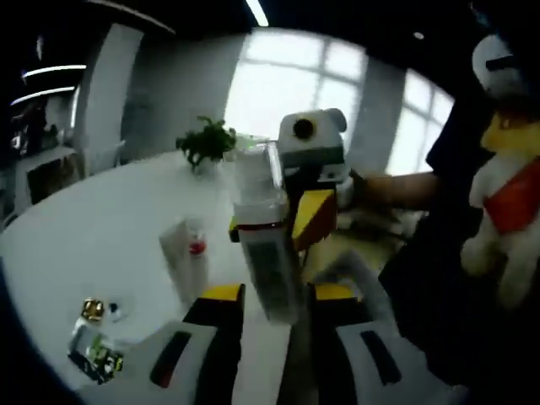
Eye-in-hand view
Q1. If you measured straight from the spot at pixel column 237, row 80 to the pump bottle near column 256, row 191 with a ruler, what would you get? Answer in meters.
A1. 2.689 meters.

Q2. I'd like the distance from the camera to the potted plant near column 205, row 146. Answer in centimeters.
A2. 89.0 centimeters.

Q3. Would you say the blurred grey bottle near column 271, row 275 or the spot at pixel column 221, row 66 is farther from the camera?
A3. The spot at pixel column 221, row 66.

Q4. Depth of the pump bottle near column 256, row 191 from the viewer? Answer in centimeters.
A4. 8.4 centimeters.

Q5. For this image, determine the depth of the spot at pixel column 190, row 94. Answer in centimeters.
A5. 217.9 centimeters.

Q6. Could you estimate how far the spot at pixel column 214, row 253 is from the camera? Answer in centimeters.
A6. 45.4 centimeters.

